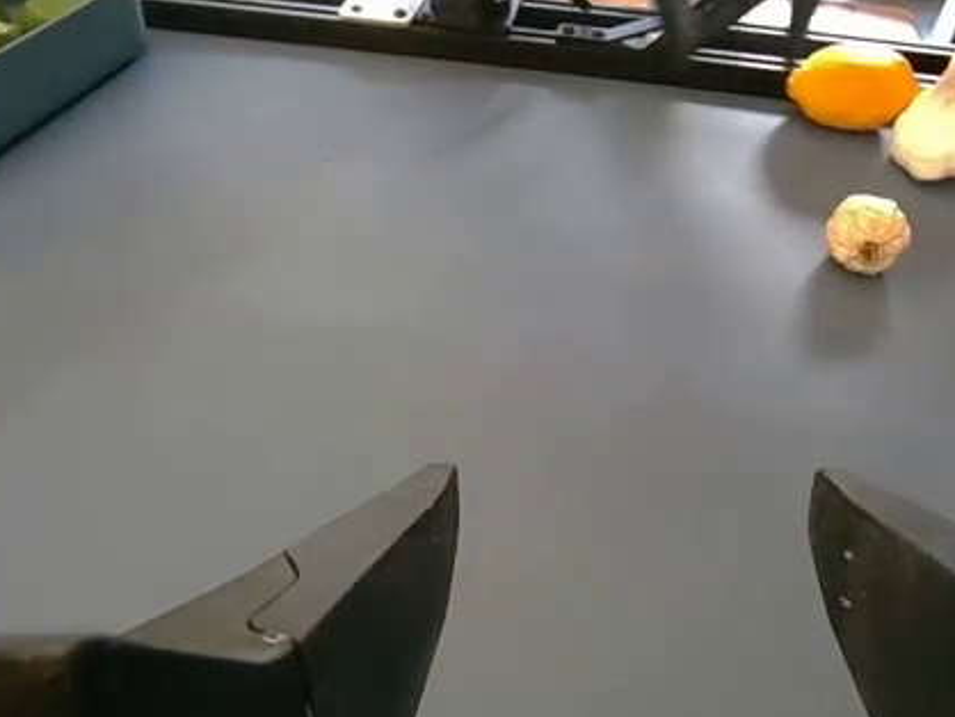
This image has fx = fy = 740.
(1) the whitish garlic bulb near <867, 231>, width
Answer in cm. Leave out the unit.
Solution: 3.9
